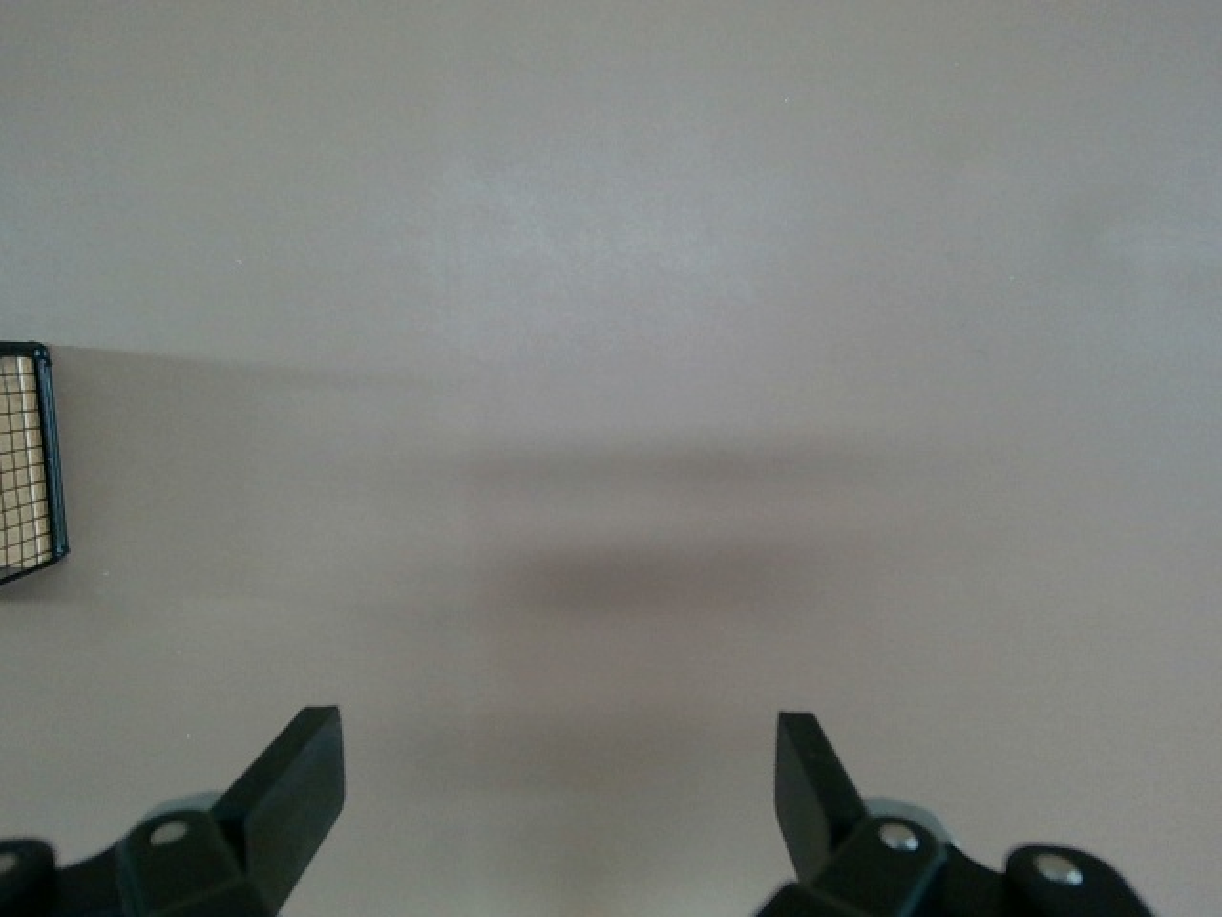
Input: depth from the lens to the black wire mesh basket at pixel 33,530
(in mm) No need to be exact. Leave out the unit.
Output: 515
